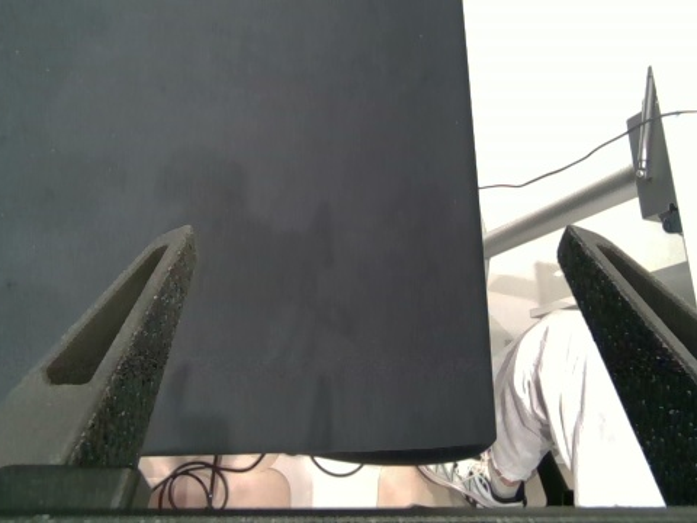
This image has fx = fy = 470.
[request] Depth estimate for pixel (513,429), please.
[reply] 83.6cm
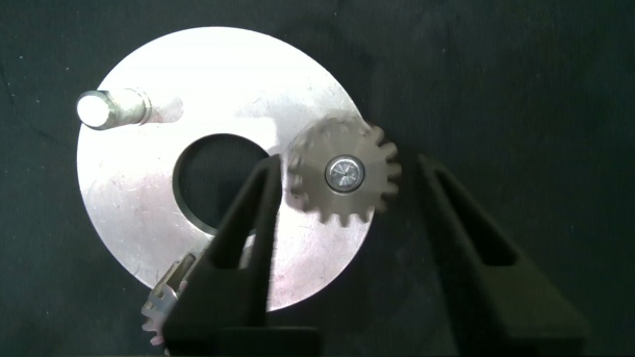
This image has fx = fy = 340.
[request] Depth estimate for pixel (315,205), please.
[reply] 12.4cm
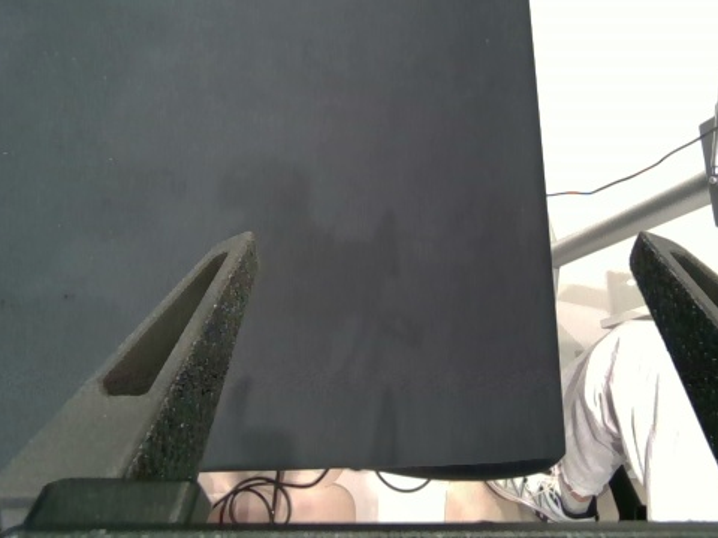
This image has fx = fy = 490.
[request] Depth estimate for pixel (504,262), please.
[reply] 41.1cm
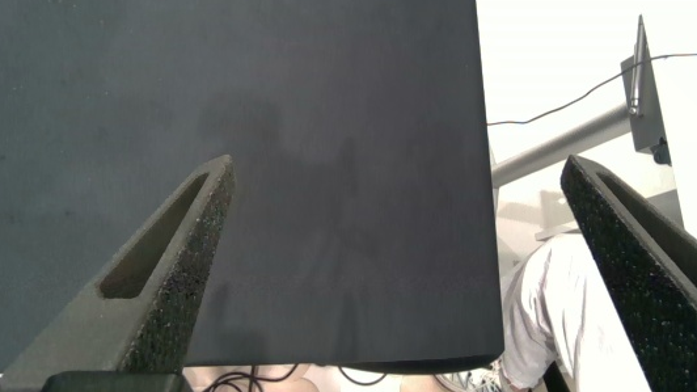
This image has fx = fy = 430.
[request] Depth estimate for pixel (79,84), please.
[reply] 33.3cm
